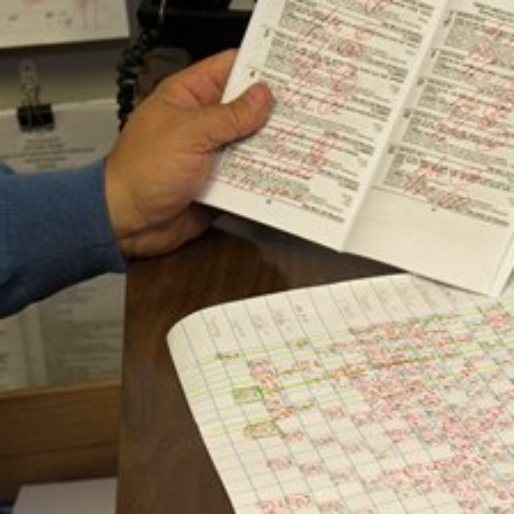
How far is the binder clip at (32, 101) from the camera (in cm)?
162.3
